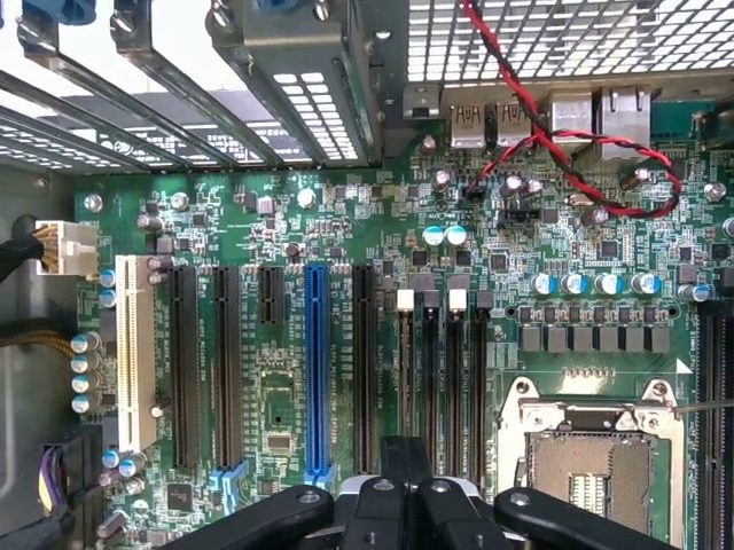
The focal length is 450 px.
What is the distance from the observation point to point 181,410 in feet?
0.65

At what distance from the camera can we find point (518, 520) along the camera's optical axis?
95 millimetres

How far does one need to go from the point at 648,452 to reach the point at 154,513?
8.78 inches

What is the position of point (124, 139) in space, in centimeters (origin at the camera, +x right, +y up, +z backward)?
(-8.5, 5.0, -15.7)

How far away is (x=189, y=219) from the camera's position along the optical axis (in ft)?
0.67

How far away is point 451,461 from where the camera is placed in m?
0.20

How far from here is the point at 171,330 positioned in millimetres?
197

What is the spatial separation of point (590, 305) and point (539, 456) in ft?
0.23

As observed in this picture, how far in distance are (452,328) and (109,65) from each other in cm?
14.8

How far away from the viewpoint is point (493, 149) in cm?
19.2

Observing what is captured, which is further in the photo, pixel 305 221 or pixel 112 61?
pixel 305 221

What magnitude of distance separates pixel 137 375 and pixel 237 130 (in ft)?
0.38

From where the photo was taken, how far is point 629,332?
18.4cm

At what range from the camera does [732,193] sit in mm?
185

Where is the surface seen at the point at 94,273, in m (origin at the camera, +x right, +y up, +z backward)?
(-0.125, 0.003, -0.206)

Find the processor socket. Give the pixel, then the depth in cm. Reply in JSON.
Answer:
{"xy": [592, 457], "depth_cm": 19.1}

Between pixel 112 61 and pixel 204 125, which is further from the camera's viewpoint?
pixel 204 125

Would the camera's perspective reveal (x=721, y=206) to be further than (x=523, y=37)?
Yes
